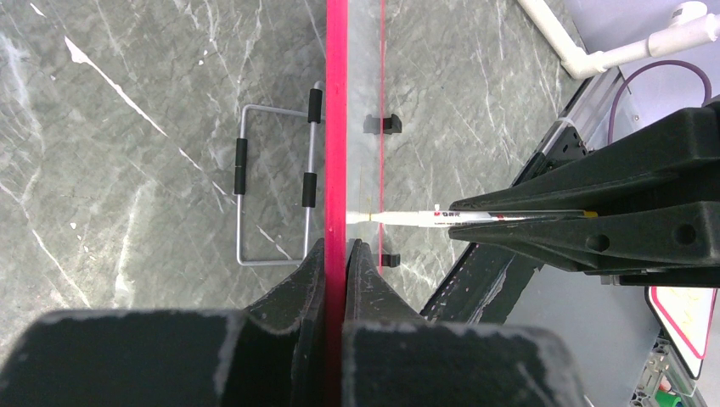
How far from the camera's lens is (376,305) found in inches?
3.31

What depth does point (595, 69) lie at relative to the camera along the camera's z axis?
0.559 meters

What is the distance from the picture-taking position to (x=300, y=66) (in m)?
0.377

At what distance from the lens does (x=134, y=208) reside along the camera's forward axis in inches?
12.08

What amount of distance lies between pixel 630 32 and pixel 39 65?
752 millimetres

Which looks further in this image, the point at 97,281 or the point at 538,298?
the point at 538,298

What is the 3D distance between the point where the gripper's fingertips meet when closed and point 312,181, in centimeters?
23.4

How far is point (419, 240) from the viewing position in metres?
0.449

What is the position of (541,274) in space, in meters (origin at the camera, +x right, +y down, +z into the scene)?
(0.278, 0.104, 0.555)

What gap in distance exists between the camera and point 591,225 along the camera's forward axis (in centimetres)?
16.5

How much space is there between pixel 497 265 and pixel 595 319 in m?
0.272

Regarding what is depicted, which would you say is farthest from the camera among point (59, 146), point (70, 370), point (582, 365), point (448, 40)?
point (582, 365)

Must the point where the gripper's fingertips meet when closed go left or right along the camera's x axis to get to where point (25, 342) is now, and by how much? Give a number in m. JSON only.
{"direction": "left", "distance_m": 0.028}

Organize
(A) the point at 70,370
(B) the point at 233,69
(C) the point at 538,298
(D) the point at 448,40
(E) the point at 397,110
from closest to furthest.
(A) the point at 70,370, (B) the point at 233,69, (E) the point at 397,110, (D) the point at 448,40, (C) the point at 538,298

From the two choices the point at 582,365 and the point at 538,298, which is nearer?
the point at 538,298

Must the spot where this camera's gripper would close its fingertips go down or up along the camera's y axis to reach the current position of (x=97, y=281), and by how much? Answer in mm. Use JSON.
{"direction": "down", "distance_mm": 44}

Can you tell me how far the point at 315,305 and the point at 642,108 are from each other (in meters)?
0.848

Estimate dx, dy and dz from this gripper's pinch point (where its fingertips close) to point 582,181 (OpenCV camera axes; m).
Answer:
(0.111, -0.029, 0.022)

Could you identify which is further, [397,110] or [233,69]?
[397,110]

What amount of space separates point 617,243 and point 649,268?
0.085 feet

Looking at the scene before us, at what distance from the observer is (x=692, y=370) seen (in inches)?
29.19

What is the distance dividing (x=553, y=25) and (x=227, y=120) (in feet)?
1.631

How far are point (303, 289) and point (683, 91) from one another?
2.694ft

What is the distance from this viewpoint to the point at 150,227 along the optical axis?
312 mm

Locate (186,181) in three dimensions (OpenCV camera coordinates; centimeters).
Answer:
(-15.4, -2.1, 32.5)

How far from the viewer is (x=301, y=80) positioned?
0.378m

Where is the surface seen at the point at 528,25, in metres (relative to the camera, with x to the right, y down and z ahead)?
(0.256, -0.272, 0.549)
